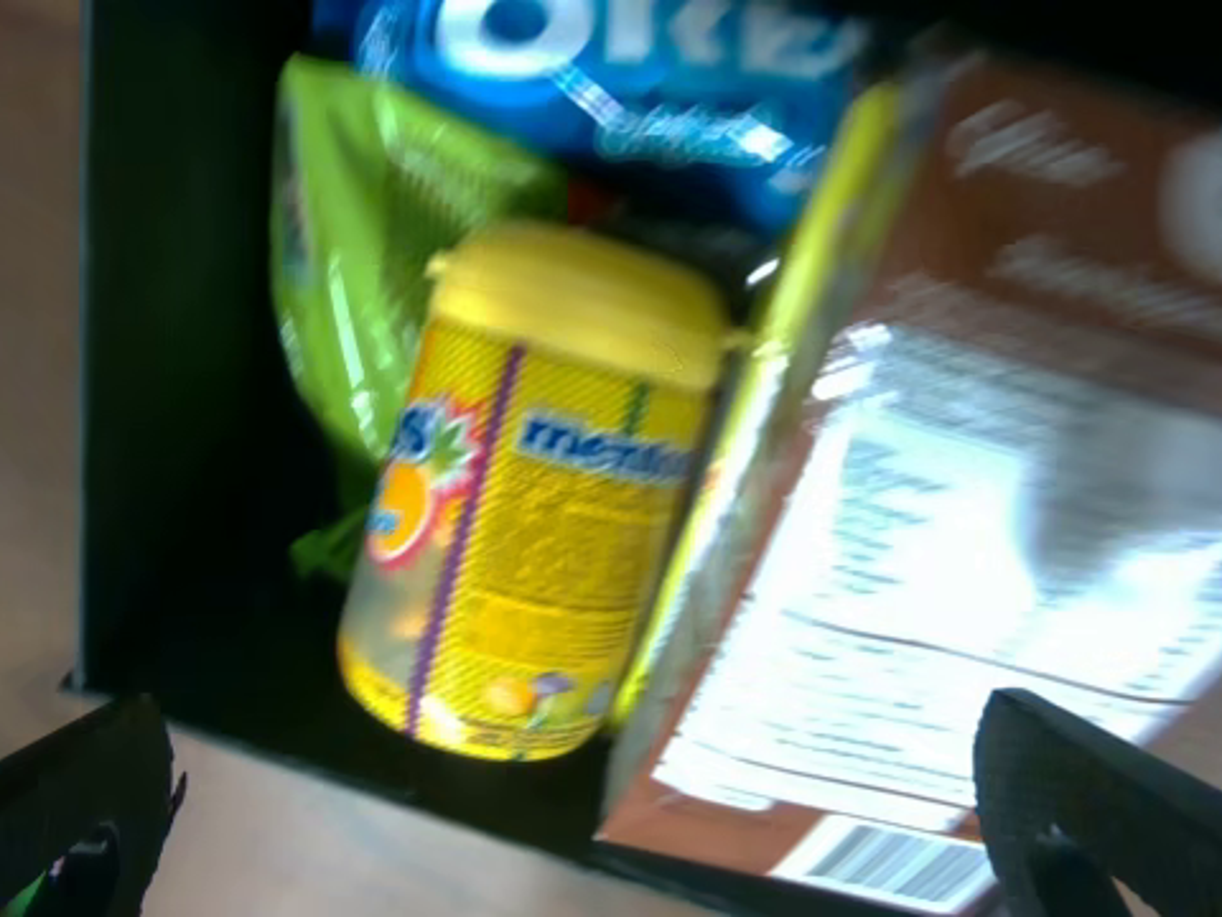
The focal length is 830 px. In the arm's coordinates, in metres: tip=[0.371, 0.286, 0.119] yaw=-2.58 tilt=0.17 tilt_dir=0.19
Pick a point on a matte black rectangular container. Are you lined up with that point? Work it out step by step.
Matte black rectangular container: at (207, 632)
Where the gripper would land: (609, 555)
Offset right in the image ≈ -0.097 m
Offset up in the image ≈ -0.042 m
Image right, in the arm's axes = (cos(yaw), sin(yaw)) = (cos(-2.58), sin(-2.58)) = (-0.846, -0.533)
Image up, in the arm's axes = (-sin(yaw), cos(yaw)) = (0.533, -0.846)
Move = offset right × image right + offset up × image up = -0.097 × (-0.846, -0.533) + (-0.042) × (0.533, -0.846) = (0.060, 0.087) m
Goal = tip + move = (0.371, 0.286) + (0.060, 0.087) = (0.431, 0.373) m
Length of the move = √(0.060² + 0.087²) = 0.106 m
Lined up (within 0.02 m)? 0.106 ≥ 0.02, so no
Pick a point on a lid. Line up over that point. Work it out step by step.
Lid: at (543, 284)
Where the gripper would land: (609, 555)
Offset right in the image ≈ -0.013 m
Offset up in the image ≈ 0.043 m
Image right, in the arm's axes = (cos(yaw), sin(yaw)) = (cos(-2.58), sin(-2.58)) = (-0.846, -0.533)
Image up, in the arm's axes = (-sin(yaw), cos(yaw)) = (0.533, -0.846)
Move = offset right × image right + offset up × image up = -0.013 × (-0.846, -0.533) + 0.043 × (0.533, -0.846) = (0.034, -0.029) m
Goal = tip + move = (0.371, 0.286) + (0.034, -0.029) = (0.405, 0.257) m
Length of the move = √(0.034² + (-0.029)²) = 0.045 m
Already lined up (within 0.02 m)? 0.045 ≥ 0.02, so no
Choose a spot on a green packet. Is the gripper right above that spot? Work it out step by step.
Green packet: at (395, 177)
Where the gripper would land: (609, 555)
Offset right in the image ≈ -0.048 m
Offset up in the image ≈ 0.060 m
Image right, in the arm's axes = (cos(yaw), sin(yaw)) = (cos(-2.58), sin(-2.58)) = (-0.846, -0.533)
Image up, in the arm's axes = (-sin(yaw), cos(yaw)) = (0.533, -0.846)
Move = offset right × image right + offset up × image up = -0.048 × (-0.846, -0.533) + 0.060 × (0.533, -0.846) = (0.073, -0.025) m
Goal = tip + move = (0.371, 0.286) + (0.073, -0.025) = (0.444, 0.261) m
Length of the move = √(0.073² + (-0.025)²) = 0.077 m
Lined up (within 0.02 m)? 0.077 ≥ 0.02, so no
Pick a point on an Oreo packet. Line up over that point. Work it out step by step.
Oreo packet: at (673, 92)
Where the gripper would land: (609, 555)
Offset right in the image ≈ 0.005 m
Offset up in the image ≈ 0.074 m
Image right, in the arm's axes = (cos(yaw), sin(yaw)) = (cos(-2.58), sin(-2.58)) = (-0.846, -0.533)
Image up, in the arm's axes = (-sin(yaw), cos(yaw)) = (0.533, -0.846)
Move = offset right × image right + offset up × image up = 0.005 × (-0.846, -0.533) + 0.074 × (0.533, -0.846) = (0.035, -0.065) m
Goal = tip + move = (0.371, 0.286) + (0.035, -0.065) = (0.406, 0.221) m
Length of the move = √(0.035² + (-0.065)²) = 0.074 m
Already lined up (within 0.02 m)? 0.074 ≥ 0.02, so no
